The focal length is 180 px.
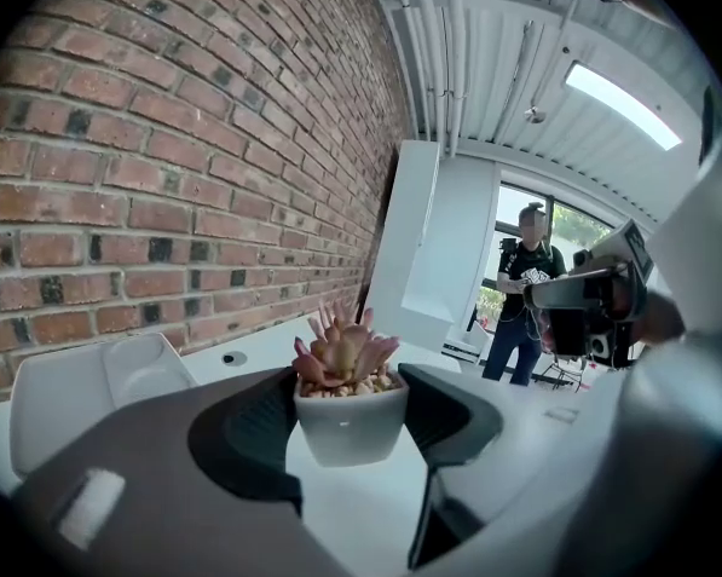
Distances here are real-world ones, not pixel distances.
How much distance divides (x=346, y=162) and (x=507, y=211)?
2.708m

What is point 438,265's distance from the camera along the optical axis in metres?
2.212

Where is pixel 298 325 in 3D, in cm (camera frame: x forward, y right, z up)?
(60.7, -21.7, -13.2)

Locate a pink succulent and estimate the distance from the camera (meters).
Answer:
[342, 352], 0.078 meters

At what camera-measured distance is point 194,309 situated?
11.49 inches

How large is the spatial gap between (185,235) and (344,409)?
382 millimetres

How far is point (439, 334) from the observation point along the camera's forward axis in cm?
112.8

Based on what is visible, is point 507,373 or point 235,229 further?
point 507,373

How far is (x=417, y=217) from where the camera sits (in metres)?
1.095

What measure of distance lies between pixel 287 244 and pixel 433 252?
207.8 cm

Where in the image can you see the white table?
(329, 523)

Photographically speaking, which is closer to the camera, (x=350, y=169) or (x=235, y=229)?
(x=235, y=229)

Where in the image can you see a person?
(518, 293)

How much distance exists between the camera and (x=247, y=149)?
11.24 inches

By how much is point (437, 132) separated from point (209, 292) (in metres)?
2.312

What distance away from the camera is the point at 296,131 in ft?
1.240

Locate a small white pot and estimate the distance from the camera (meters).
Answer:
(350,425), 0.072 meters

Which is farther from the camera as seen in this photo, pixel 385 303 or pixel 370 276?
pixel 370 276

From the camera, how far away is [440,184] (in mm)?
2097

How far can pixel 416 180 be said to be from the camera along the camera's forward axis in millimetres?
1068

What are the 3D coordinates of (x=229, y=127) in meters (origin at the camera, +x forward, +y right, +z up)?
(0.227, -0.253, 0.313)
